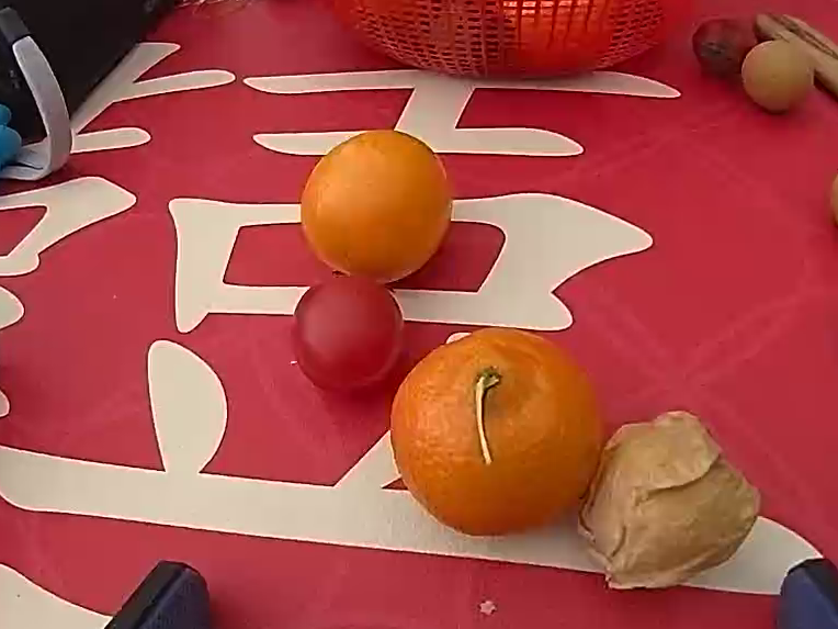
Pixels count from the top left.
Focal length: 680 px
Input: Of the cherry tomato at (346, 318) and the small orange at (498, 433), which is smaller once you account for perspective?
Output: the cherry tomato
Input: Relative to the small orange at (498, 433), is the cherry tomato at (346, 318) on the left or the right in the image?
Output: left
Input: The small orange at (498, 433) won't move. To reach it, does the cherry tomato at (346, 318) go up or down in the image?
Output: down
